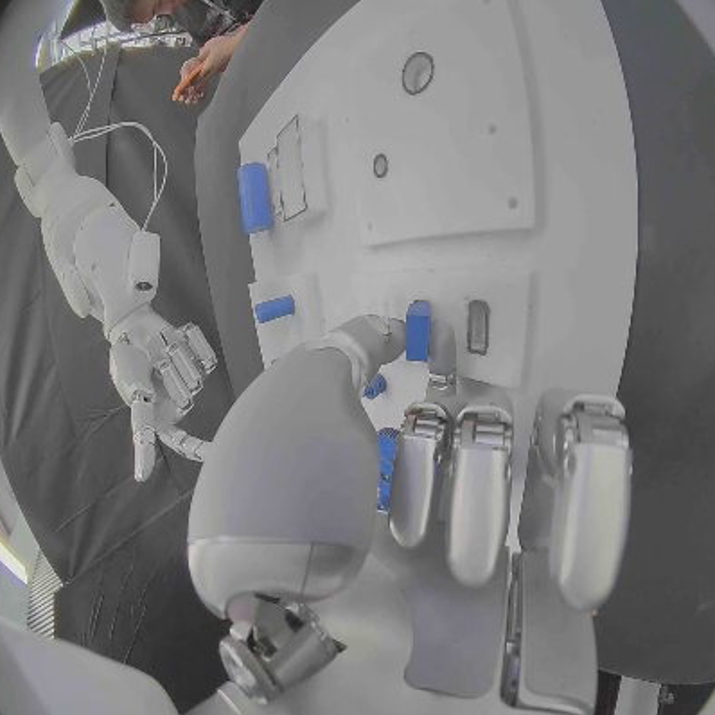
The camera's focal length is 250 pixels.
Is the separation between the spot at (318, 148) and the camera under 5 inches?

no

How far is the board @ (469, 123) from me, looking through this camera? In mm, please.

88 millimetres

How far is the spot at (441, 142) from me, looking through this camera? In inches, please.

4.0 inches

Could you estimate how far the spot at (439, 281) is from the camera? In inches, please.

5.0 inches

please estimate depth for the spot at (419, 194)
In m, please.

0.119 metres

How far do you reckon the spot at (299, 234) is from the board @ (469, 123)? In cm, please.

17.2 centimetres

